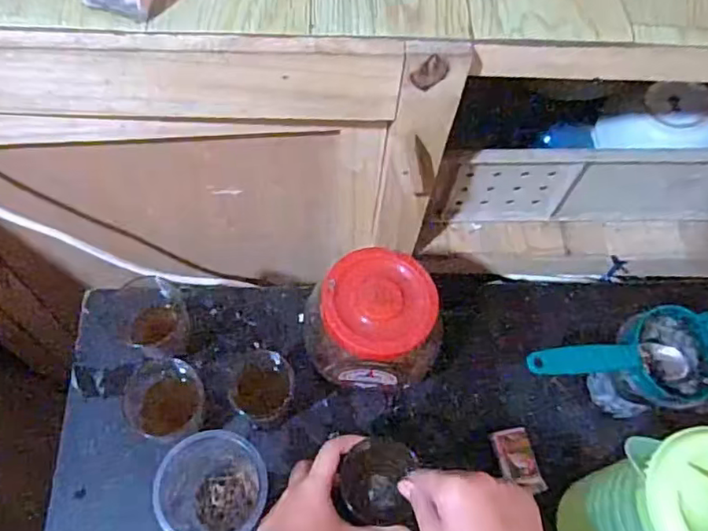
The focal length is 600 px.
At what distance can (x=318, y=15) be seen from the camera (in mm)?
465

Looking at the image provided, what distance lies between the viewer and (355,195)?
0.661m

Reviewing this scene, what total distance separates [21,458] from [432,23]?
791 millimetres

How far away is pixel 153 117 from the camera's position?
1.662ft

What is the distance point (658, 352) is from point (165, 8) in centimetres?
51.4

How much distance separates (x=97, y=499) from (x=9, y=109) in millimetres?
367

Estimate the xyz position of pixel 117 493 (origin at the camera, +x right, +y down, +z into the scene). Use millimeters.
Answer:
(-227, 219, 566)

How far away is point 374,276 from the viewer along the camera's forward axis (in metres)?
0.544

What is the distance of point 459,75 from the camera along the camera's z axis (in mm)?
479

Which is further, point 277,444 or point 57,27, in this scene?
point 277,444

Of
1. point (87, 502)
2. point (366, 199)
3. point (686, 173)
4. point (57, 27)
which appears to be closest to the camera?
point (57, 27)

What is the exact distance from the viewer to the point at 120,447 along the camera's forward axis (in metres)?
0.581

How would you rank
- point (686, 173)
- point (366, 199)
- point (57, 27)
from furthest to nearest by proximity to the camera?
point (686, 173), point (366, 199), point (57, 27)

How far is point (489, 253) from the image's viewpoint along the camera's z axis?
759 millimetres

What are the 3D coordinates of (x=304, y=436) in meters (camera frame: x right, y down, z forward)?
(-0.051, 0.175, 0.614)

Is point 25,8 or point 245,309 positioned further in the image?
point 245,309

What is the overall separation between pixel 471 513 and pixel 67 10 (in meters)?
0.471

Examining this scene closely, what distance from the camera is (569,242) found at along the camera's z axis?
76.8 centimetres

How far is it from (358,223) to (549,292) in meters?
0.239

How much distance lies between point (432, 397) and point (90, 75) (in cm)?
44.2

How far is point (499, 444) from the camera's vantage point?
0.613 m

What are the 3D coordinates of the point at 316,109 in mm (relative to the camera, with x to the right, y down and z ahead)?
(-32, -132, 507)

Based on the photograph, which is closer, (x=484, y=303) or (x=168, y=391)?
(x=168, y=391)
